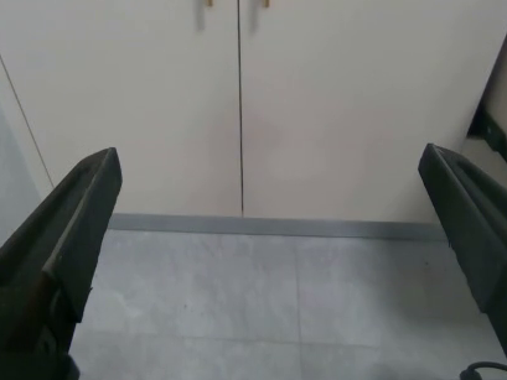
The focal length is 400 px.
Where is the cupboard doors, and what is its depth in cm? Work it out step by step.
Location: (343, 74)
Endpoints: (242, 86), (484, 86)
Size in the image = 484 - 242 = 242 px
Actual size: about 42.2 cm
Depth = focal length * actual size / size in the image = 400 * 42.2 / 242 = 69.8 cm
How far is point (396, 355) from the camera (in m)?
0.80
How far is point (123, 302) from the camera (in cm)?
89.1
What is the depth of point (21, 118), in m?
0.76
